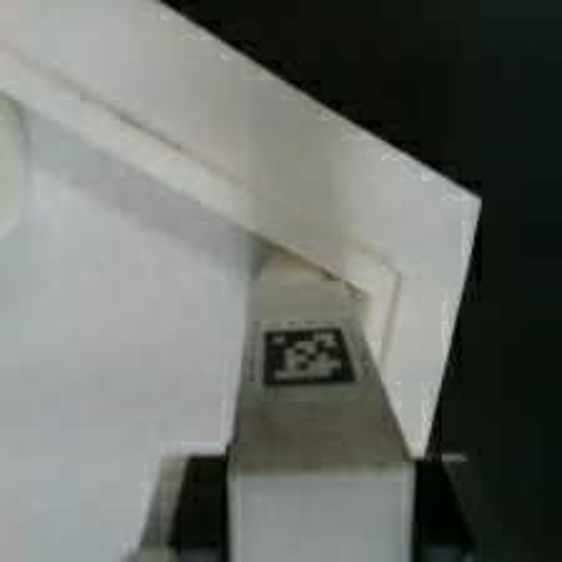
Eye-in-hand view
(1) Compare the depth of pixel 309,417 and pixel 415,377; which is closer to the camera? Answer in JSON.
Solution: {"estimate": "pixel 309,417"}
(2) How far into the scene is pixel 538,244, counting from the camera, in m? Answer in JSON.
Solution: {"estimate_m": 0.161}
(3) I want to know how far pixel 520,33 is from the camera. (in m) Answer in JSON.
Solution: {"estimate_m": 0.149}
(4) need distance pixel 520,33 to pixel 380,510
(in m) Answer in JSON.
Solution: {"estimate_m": 0.133}
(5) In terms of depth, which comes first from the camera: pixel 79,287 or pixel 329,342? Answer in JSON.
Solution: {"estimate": "pixel 329,342"}
